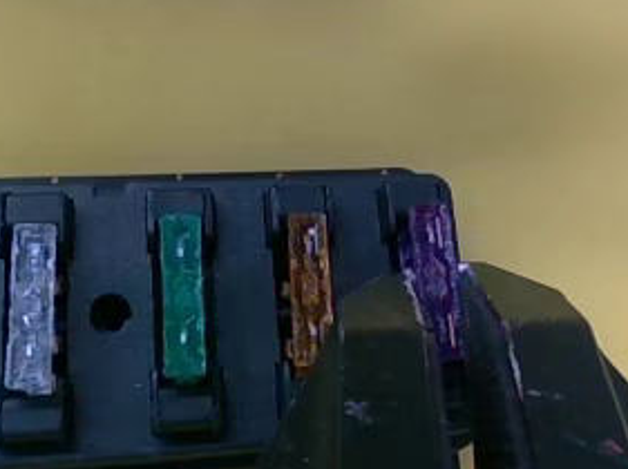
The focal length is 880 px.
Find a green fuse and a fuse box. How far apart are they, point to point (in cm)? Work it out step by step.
Green fuse: pixel (179, 233), depth ≈ 11.1 cm
Fuse box: pixel (101, 356), depth ≈ 10.6 cm
Difference across the image ≈ 1.7 cm
Depth difference = 11.1 − 10.6 = 0.5 cm
Total distance = √(difference across the image² + depth difference²) = √(1.7² + 0.5²) = 1.8 cm
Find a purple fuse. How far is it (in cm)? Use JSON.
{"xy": [430, 240], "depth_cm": 11.8}
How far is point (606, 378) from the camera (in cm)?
7.4
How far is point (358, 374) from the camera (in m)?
0.07
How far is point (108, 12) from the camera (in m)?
0.14
